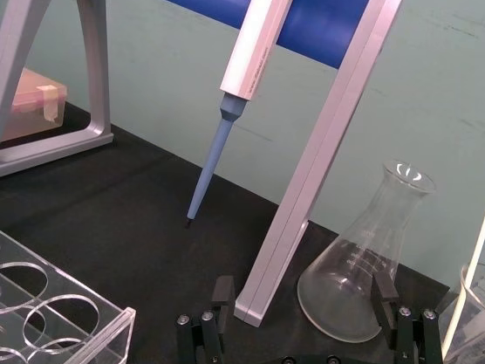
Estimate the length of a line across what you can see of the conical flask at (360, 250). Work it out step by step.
Physical size ≈ 15.5 cm
Endpoints: (328, 333), (395, 160)
Apparent size = √((395 - 328)² + (333 - 160)²) = 186 px
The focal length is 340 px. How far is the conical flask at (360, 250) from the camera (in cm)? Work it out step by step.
Distance from the camera = focal length · physical size / apparent size = 340 · 15.5 / 186 = 28.3 cm
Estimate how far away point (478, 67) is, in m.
0.554
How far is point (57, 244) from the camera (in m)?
0.285
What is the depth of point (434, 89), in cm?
58.4
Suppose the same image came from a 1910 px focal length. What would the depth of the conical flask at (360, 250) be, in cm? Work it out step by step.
Distance from the camera = focal length · physical size / apparent size = 1910 · 15.5 / 186 = 159.2 cm
